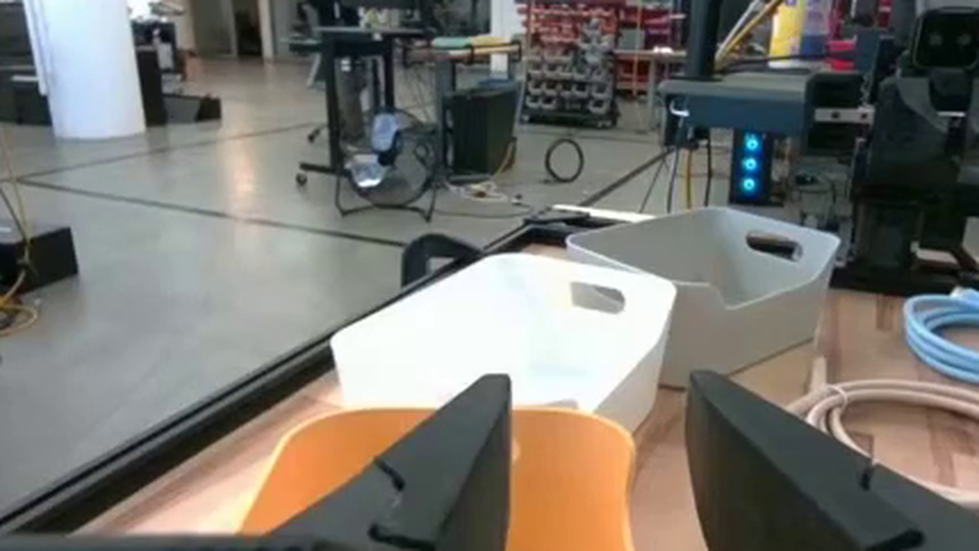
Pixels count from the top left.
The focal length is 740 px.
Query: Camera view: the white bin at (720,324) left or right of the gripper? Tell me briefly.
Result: Right.
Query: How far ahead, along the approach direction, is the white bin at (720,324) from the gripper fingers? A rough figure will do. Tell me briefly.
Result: Close to 32 centimetres.
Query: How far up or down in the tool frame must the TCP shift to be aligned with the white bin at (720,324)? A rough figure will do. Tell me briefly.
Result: Go 13 centimetres down.
